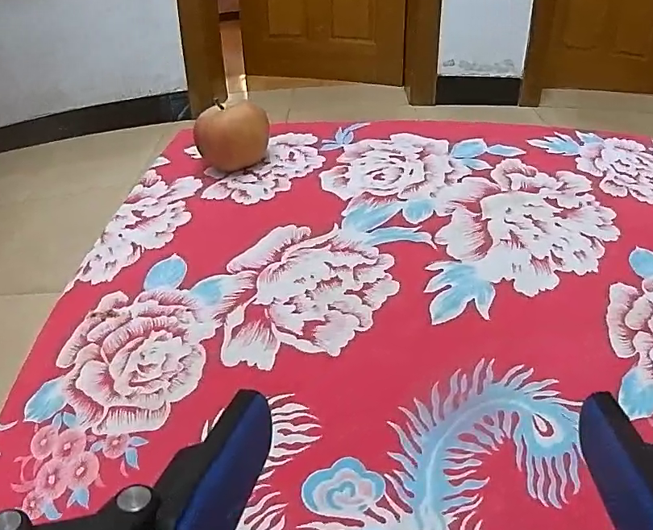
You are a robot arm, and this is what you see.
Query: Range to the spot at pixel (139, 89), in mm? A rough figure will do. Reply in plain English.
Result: The camera is 1839 mm from the spot at pixel (139, 89).
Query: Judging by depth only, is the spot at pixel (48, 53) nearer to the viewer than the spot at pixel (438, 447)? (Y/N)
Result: N.
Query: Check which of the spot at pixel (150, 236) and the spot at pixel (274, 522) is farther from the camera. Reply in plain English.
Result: The spot at pixel (150, 236) is further away.
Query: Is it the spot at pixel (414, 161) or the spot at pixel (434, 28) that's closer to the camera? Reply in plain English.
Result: The closer one is the spot at pixel (414, 161).
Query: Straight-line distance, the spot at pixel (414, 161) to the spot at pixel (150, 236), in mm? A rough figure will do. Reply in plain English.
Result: Roughly 244 mm.
